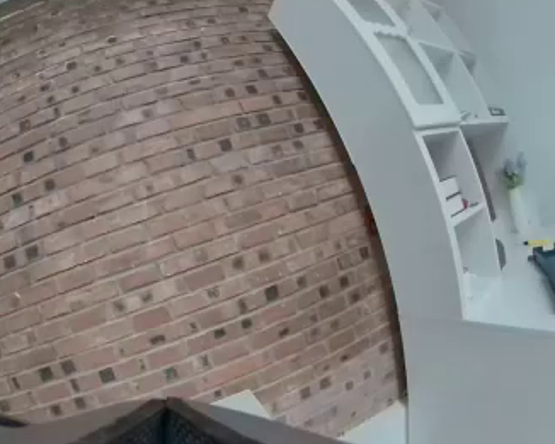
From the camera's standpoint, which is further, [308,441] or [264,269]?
[264,269]

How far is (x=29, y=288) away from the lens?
18.18 inches

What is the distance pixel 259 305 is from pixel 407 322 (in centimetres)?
51.3

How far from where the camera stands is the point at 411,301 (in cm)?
83.3

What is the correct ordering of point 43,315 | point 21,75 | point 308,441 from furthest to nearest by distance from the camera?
1. point 21,75
2. point 43,315
3. point 308,441

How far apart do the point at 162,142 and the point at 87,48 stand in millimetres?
491

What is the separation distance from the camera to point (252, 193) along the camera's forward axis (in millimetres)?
802

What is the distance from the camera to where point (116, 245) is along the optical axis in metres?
0.60

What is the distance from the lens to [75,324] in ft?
1.64

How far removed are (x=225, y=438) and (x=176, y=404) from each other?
0.096ft

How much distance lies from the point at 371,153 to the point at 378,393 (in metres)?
0.83

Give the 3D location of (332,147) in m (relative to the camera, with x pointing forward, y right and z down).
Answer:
(0.978, 0.201, -0.264)

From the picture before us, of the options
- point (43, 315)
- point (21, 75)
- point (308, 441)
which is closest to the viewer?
point (308, 441)

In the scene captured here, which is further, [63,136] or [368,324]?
[368,324]

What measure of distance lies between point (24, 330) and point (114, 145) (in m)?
0.62

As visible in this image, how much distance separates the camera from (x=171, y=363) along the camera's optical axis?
593 millimetres

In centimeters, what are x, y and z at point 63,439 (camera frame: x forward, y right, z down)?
(4.0, -5.7, 6.4)

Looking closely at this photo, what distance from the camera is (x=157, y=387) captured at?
561 millimetres

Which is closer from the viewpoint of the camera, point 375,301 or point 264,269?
point 264,269

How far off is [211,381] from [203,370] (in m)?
0.05

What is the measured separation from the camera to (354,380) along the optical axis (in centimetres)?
84.6

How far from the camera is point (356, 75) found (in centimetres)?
78.3

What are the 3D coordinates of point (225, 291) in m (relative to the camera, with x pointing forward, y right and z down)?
(0.702, -0.139, 0.194)
